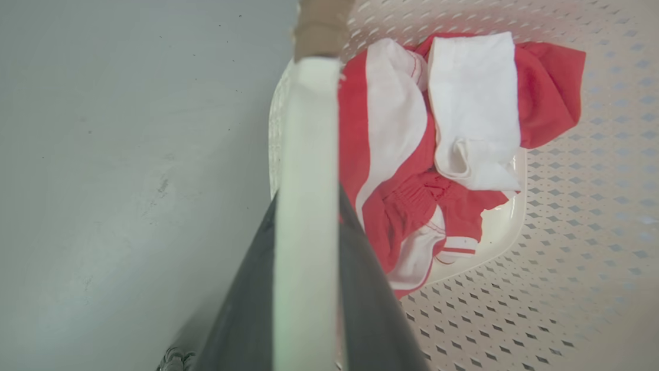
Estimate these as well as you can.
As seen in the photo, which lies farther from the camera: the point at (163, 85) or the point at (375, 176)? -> the point at (163, 85)
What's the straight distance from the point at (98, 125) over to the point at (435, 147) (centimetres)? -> They're about 41.6cm apart.
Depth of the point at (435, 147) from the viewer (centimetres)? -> I'd estimate 19.6cm.
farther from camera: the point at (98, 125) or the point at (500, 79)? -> My answer is the point at (98, 125).
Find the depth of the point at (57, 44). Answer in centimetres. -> Close to 34.4cm.
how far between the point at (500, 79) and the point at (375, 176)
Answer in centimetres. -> Looks like 11.8cm.
